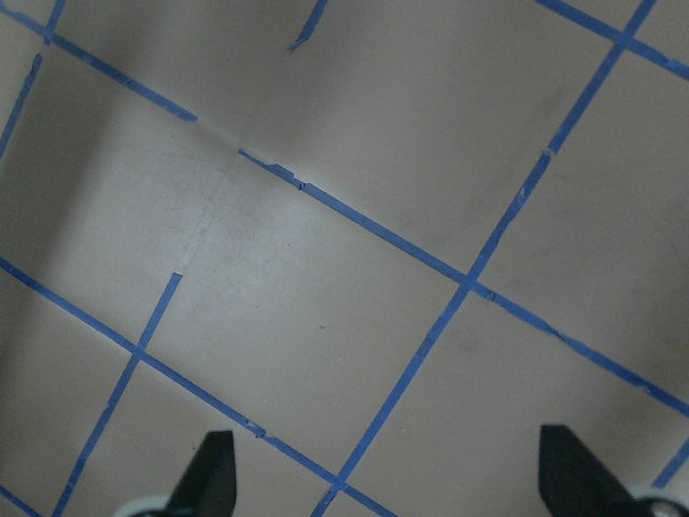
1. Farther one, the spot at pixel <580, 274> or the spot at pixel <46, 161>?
spot at pixel <46, 161>
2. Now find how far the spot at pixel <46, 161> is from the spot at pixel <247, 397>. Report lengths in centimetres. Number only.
32.5
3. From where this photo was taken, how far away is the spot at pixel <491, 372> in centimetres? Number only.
46.2
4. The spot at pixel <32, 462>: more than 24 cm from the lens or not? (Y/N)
Y
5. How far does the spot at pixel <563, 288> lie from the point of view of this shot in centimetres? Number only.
44.3
